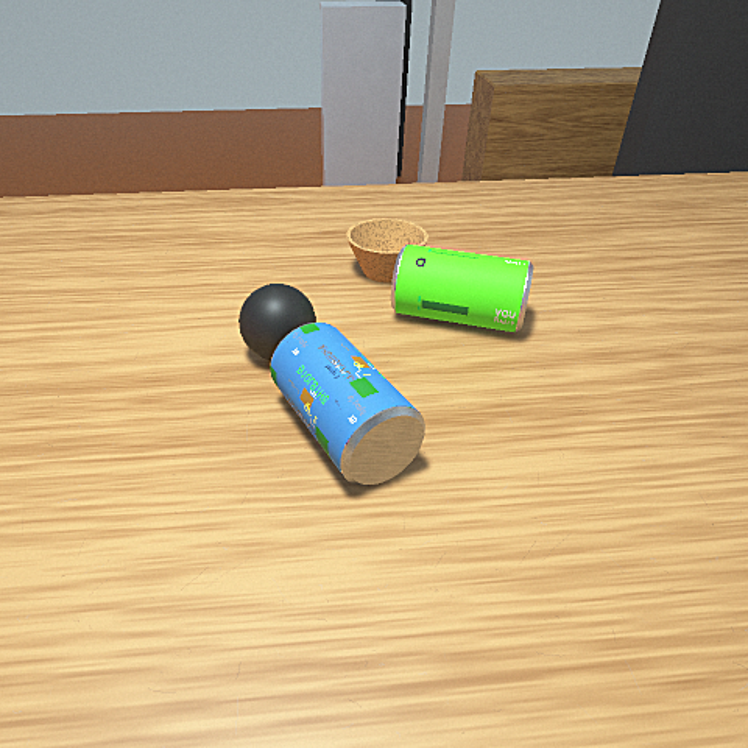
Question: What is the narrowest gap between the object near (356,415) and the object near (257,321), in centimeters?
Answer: Roughly 2.3 centimetres.

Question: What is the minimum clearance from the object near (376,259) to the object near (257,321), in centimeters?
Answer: Roughly 10.9 centimetres.

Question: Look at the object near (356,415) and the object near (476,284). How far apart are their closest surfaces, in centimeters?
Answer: Roughly 9.6 centimetres.

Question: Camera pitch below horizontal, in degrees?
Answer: Roughly 38 degrees.

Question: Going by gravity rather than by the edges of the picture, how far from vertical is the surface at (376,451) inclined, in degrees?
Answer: Roughly 0 degrees.

